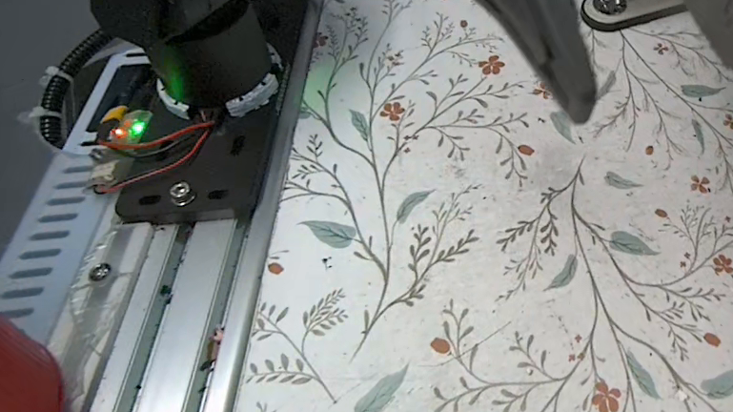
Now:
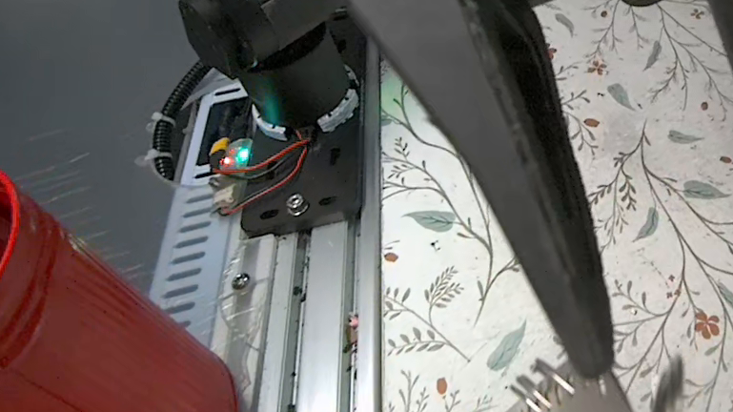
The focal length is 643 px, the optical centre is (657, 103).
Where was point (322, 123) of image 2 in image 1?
[231, 107]
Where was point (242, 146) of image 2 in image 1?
[139, 118]
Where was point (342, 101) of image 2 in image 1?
[258, 86]
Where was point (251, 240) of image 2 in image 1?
[123, 226]
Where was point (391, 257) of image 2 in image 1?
[275, 269]
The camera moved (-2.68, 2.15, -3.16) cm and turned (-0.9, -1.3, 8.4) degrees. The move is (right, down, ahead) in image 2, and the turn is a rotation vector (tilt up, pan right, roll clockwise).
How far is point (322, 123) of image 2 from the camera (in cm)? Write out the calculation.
Match in image 1: (231, 107)
Lens distortion: small
With the camera's turn undone = (231, 107) rotated by (0.9, 1.3, -8.4) degrees = (256, 157)
Disparity in x = 256 - 322 = -66 px
Pixels from centre = 256 - 657 = -401 px
Depth = (focal length * move right - pixels from centre * move ahead) / disparity = (643 * (-2.68) - (-401) * (-3.16)) / (-66) = (-1723.24 - 1267.16) / (-66) = -2990.4 / (-66) = 45.3 cm
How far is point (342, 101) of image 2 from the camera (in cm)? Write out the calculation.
Match in image 1: (258, 86)
Lens distortion: small
With the camera's turn undone = (258, 86) rotated by (0.9, 1.3, -8.4) degrees = (279, 133)
Disparity in x = 279 - 342 = -63 px
Pixels from centre = 279 - 657 = -378 px
Depth = (focal length * move right - pixels from centre * move ahead) / disparity = (643 * (-2.68) - (-378) * (-3.16)) / (-63) = (-1723.24 - 1194.48) / (-63) = -2917.72 / (-63) = 46.3 cm
